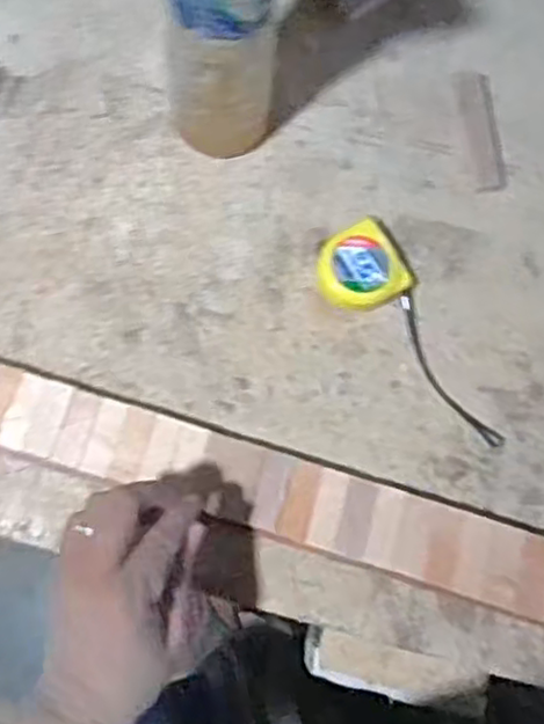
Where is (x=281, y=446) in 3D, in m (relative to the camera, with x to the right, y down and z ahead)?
(0.006, 0.064, 0.618)

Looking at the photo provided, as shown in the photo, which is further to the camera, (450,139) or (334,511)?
(450,139)

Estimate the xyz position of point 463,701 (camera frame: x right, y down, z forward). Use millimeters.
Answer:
(147, 260, 649)

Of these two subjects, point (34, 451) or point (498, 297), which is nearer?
point (34, 451)

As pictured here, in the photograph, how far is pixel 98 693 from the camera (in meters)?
0.445

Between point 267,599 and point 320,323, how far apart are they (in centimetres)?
21.6

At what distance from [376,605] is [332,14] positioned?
1.665 ft

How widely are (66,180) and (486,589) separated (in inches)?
18.46

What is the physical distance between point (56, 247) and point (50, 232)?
0.015 meters

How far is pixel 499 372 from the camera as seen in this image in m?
0.645

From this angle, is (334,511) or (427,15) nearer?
(334,511)

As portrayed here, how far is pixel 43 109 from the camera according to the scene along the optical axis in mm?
665

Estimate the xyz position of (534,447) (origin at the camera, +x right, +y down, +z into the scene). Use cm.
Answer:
(20.6, 6.5, 63.5)

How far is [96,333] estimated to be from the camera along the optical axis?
0.625 metres

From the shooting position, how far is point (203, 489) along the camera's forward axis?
1.938ft

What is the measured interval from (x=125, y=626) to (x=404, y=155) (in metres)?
0.454

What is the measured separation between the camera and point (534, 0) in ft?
2.313

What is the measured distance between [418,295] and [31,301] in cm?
32.5

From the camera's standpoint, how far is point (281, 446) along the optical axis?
2.027 feet

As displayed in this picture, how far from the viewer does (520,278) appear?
2.171ft

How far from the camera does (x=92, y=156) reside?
2.162 ft
